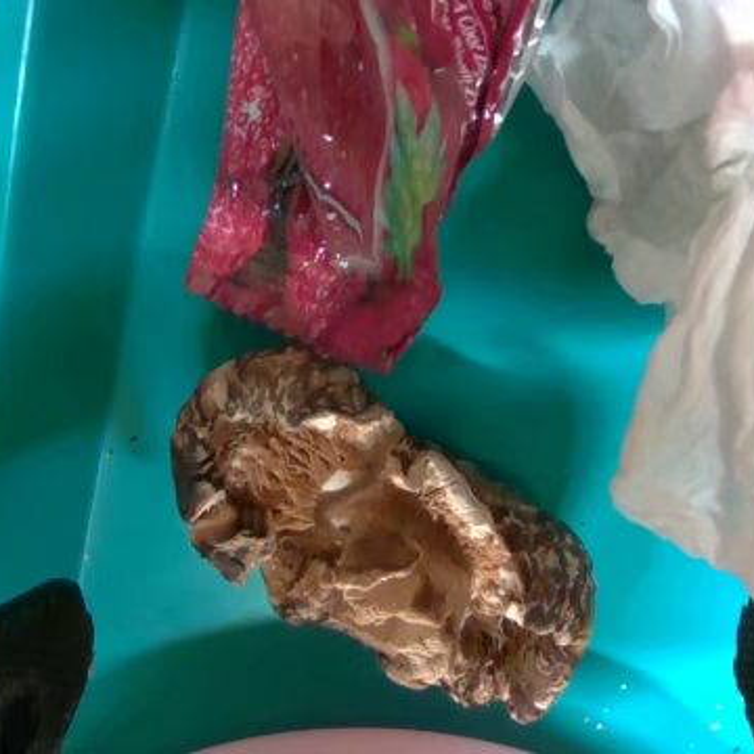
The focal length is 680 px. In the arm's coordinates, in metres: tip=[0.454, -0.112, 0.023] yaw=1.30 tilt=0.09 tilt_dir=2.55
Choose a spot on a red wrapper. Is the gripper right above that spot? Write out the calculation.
Red wrapper: at (323, 212)
Going straight down, the gripper lands at: (410, 619)
Gap right in the image ≈ -0.011 m
Gap up in the image ≈ 0.054 m
Image right, in the arm's axes = (cos(yaw), sin(yaw)) = (cos(1.30), sin(1.30)) = (0.267, 0.964)
Image up, in the arm's axes = (-sin(yaw), cos(yaw)) = (-0.964, 0.267)
Move = gap right × image right + gap up × image up = -0.011 × (0.267, 0.964) + 0.054 × (-0.964, 0.267) = (-0.055, 0.004) m
Target = tip + move = (0.454, -0.112) + (-0.055, 0.004) = (0.399, -0.108) m
Length of the move = √((-0.055)² + 0.004²) = 0.055 m
Lined up (within 0.02 m)? 0.055 ≥ 0.02, so no
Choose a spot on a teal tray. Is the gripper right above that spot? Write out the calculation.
Teal tray: at (95, 344)
Going straight down, the gripper lands at: (410, 619)
Gap right in the image ≈ -0.048 m
Gap up in the image ≈ 0.033 m
Image right, in the arm's axes = (cos(yaw), sin(yaw)) = (cos(1.30), sin(1.30)) = (0.267, 0.964)
Image up, in the arm's axes = (-sin(yaw), cos(yaw)) = (-0.964, 0.267)
Move = gap right × image right + gap up × image up = -0.048 × (0.267, 0.964) + 0.033 × (-0.964, 0.267) = (-0.045, -0.037) m
Target = tip + move = (0.454, -0.112) + (-0.045, -0.037) = (0.409, -0.149) m
Length of the move = √((-0.045)² + (-0.037)²) = 0.058 m
Lined up (within 0.02 m)? 0.058 ≥ 0.02, so no
